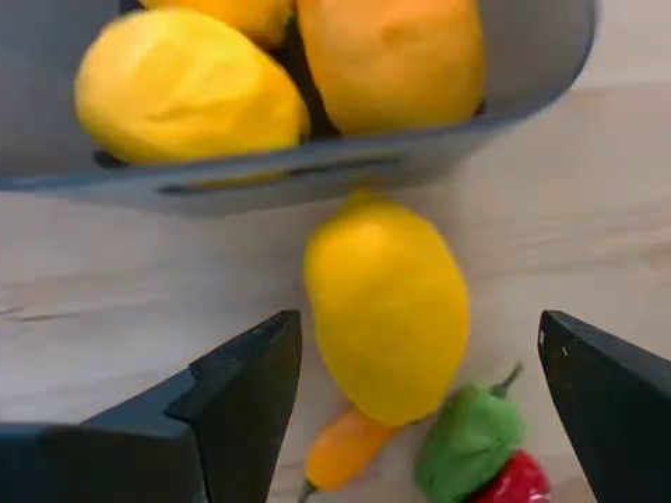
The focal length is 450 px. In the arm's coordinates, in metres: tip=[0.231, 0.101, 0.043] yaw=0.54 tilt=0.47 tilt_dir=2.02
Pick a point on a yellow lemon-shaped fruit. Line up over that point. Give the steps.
Yellow lemon-shaped fruit: at (385, 324)
Where the gripper would land: (418, 330)
Error right in the picture ≈ -0.009 m
Error up in the picture ≈ 0.002 m
Picture right, in the arm's axes = (cos(yaw), sin(yaw)) = (cos(0.54), sin(0.54)) = (0.858, 0.514)
Picture up, in the arm's axes = (-sin(yaw), cos(yaw)) = (-0.514, 0.858)
Move = error right × picture right + error up × picture up = -0.009 × (0.858, 0.514) + 0.002 × (-0.514, 0.858) = (-0.009, -0.003) m
New position = tip + move = (0.231, 0.101) + (-0.009, -0.003) = (0.222, 0.098) m
Distance to move = √((-0.009)² + (-0.003)²) = 0.009 m
Lined up before the move (within 0.02 m)? 0.009 < 0.02, so yes
